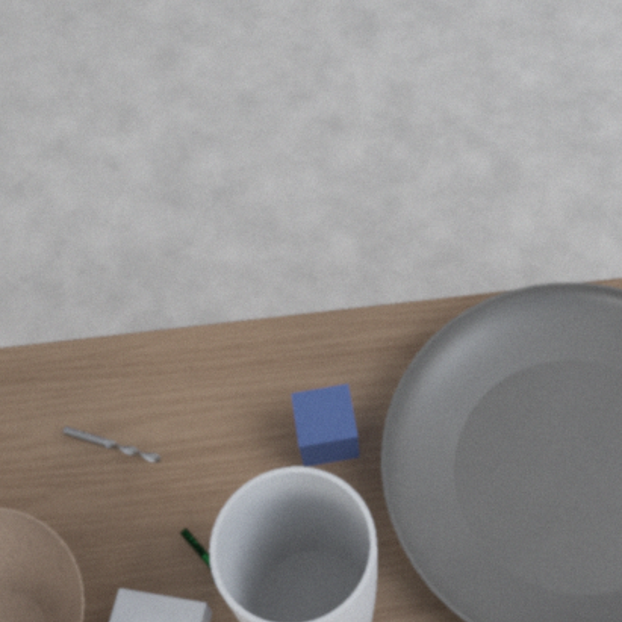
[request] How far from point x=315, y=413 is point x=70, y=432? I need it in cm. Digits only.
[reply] 16.5
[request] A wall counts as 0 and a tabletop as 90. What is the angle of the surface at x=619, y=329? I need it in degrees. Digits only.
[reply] 67
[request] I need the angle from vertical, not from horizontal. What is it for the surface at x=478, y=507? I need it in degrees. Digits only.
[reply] 90
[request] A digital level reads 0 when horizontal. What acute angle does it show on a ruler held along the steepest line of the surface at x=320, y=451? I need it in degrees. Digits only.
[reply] 90
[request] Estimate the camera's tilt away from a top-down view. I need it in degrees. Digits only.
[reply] 28
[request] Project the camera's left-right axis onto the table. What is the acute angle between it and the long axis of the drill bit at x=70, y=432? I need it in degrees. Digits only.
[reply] 20
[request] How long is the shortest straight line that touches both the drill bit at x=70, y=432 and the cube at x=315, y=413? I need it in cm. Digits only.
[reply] 9.0
